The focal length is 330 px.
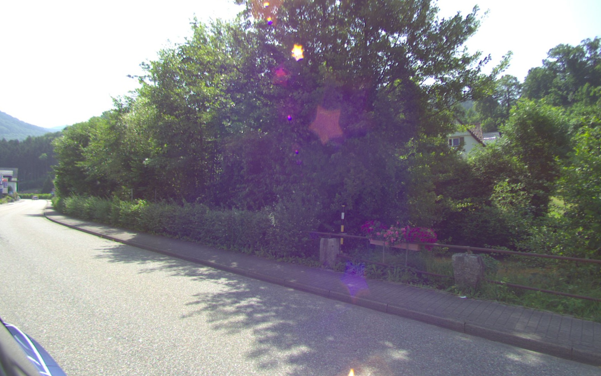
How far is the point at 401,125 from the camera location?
1113 cm

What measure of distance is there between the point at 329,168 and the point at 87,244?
322 inches

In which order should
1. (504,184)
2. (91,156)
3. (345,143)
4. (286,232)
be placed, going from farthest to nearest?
(91,156)
(504,184)
(345,143)
(286,232)

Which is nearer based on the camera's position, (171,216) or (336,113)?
(336,113)

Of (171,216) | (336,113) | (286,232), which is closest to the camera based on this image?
(286,232)

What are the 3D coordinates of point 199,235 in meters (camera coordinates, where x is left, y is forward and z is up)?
(3.09, 10.24, -1.41)

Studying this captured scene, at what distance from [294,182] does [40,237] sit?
9928 millimetres

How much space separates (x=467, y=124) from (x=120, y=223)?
50.1 feet

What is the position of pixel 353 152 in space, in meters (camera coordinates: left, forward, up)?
(-1.43, 9.10, 0.95)

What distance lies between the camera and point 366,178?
28.7 feet

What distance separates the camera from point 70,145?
33.1 meters

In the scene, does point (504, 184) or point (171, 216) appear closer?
point (171, 216)

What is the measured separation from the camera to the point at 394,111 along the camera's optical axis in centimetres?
835

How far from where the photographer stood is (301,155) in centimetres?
914

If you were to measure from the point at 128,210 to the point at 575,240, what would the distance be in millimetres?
15438

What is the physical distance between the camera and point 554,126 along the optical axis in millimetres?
16921

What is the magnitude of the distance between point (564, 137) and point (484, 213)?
541 centimetres

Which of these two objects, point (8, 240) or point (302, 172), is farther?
point (8, 240)

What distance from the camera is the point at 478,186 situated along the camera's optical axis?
62.6 feet

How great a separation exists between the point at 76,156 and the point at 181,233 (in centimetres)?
2914

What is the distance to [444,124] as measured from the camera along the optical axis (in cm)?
1066

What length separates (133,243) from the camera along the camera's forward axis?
34.3ft

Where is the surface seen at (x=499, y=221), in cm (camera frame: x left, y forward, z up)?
(-965, 1622, -160)
